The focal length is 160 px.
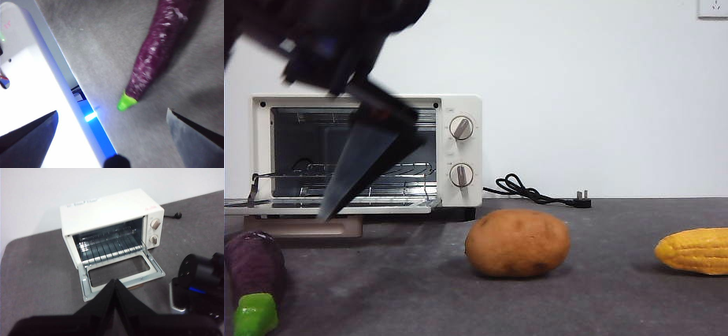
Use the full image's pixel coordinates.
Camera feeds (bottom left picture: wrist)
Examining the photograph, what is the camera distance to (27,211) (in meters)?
0.792

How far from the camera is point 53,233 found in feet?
2.847

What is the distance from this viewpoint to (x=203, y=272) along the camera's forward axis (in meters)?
0.284

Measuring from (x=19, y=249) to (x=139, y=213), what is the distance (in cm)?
61.9

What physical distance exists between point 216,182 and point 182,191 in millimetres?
237

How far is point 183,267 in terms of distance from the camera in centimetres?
34.0

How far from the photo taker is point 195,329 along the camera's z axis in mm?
51

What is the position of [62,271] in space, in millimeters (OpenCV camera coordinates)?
(-218, 82, 665)

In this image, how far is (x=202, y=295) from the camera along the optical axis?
0.992 feet

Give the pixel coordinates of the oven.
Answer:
(112, 206)

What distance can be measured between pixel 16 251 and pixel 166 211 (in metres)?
0.822

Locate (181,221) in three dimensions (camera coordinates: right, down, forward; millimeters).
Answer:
(348, -157, 830)

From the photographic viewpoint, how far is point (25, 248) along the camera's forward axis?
2.620ft

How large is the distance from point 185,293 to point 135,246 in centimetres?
35.6

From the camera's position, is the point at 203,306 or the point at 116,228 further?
the point at 116,228

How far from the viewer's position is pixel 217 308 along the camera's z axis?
29.7 cm

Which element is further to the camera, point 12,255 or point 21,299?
point 12,255

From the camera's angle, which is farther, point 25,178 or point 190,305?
point 25,178
